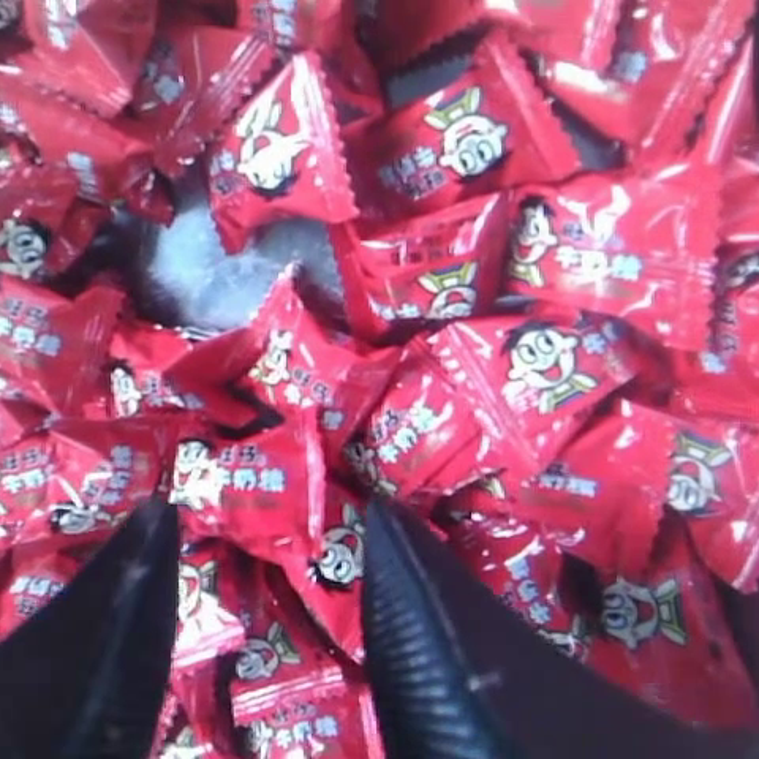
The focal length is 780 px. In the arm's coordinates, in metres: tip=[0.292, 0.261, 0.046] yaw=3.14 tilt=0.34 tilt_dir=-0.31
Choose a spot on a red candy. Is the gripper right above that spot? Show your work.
Red candy: pixel (275, 166)
Going straight down, the gripper lands at: (315, 487)
Error right in the picture ≈ -0.013 m
Error up in the picture ≈ 0.057 m
Picture right, in the arm's axes = (cos(yaw), sin(yaw)) = (cos(3.14), sin(3.14)) = (-1.000, 0.002)
Picture up, in the arm's axes = (-sin(yaw), cos(yaw)) = (-0.002, -1.000)
Move = error right · picture right + error up · picture up = -0.013 · (-1.000, 0.002) + 0.057 · (-0.002, -1.000) = (0.013, -0.057) m
Target = tip + move = (0.292, 0.261) + (0.013, -0.057) = (0.305, 0.204) m
Distance to move = √(0.013² + (-0.057)²) = 0.058 m
Lined up (within 0.02 m)? 0.058 ≥ 0.02, so no
